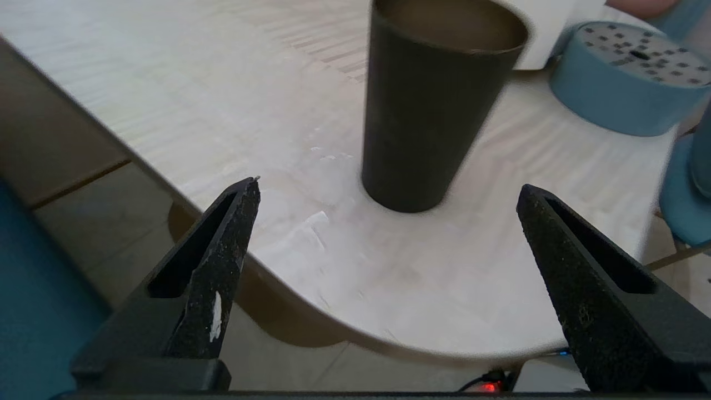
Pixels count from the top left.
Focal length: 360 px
What depth would a depth sensor at the camera report for the cup located at (435, 100)? Answer in a sentence.
The depth is 17.5 cm.
How far away from the viewer does the spot at pixel (491, 230) sit? Tell me briefly.
24.4 cm from the camera.
Depth of the spot at pixel (326, 156) from the viewer? Tell me briefly.
Estimated at 28.0 cm.
